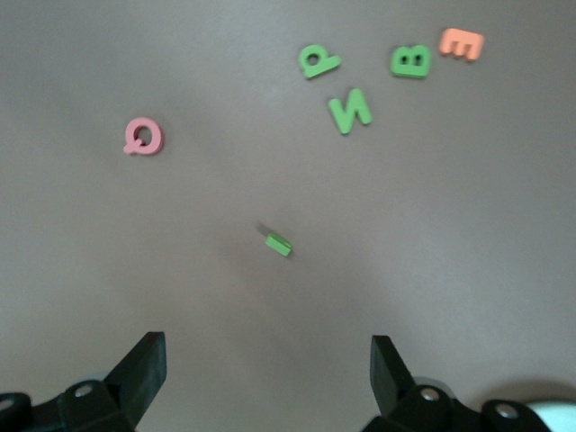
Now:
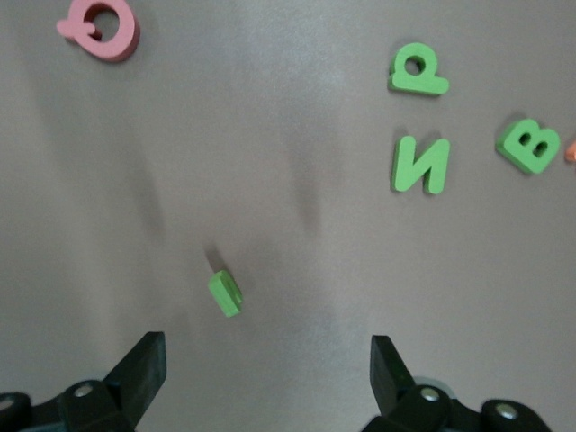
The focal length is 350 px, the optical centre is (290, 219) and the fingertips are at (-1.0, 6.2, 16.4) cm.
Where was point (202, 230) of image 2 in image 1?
[248, 217]
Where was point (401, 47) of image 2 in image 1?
[300, 53]
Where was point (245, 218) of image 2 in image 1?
[267, 197]
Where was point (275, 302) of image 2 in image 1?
[312, 237]
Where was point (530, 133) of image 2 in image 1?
[405, 55]
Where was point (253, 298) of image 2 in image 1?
[297, 241]
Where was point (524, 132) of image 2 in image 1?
[402, 56]
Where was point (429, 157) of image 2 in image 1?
[352, 103]
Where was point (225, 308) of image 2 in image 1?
[281, 251]
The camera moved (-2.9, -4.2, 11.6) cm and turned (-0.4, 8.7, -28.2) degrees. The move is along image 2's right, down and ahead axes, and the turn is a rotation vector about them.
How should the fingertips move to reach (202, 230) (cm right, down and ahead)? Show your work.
Same point in image 1: (248, 217)
Lens distortion: small
Corrected for the turn = (248, 217) rotated by (0.4, -8.7, 28.2) degrees = (202, 181)
Parallax in y = 181 − 230 = -49 px
Pixels from centre = 181 − 219 = -38 px
Depth = (focal length × move down − pixels from centre × move ahead) ÷ parallax = (350 × (-4.2) − (-38) × 11.6) ÷ (-49) = (-1470 − (-440.8)) ÷ (-49) = -1029.2 ÷ (-49) = 21.0 cm
Right of the camera = (x − centre x) × depth ÷ focal length = (202 − 290) × 21.0 ÷ 350 = -5.3 cm
Down from the camera = (y − centre y) × depth ÷ focal length = (230 − 219) × 21.0 ÷ 350 = 0.7 cm
Offset = (right, down, depth) − fingertips = (-5.3, 0.7, 21.0) − (-1.0, 6.2, 16.4) = (-4.3, -5.5, 4.6) cm
Would the fingertips close on that exact spot? no
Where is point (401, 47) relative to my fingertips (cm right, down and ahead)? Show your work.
Same point in image 1: (300, 53)
Lens distortion: small
Corrected for the turn = (300, 53) rotated by (0.4, -8.7, 28.2) degrees = (326, 63)
Parallax in x = 326 − 401 = -75 px
Pixels from centre = 326 − 290 = 36 px
Depth = (focal length × move right − pixels from centre × move ahead) ÷ parallax = (350 × (-2.9) − 36 × 11.6) ÷ (-75) = (-1015 − 417.6) ÷ (-75) = -1432.6 ÷ (-75) = 19.1 cm
Right of the camera ≈ 6.2 cm
Down from the camera ≈ -9.6 cm
Offset = (right, down, depth) − fingertips = (6.2, -9.6, 19.1) − (-1.0, 6.2, 16.4) = (7.2, -15.8, 2.7) cm
Would the fingertips close on that exact spot? no
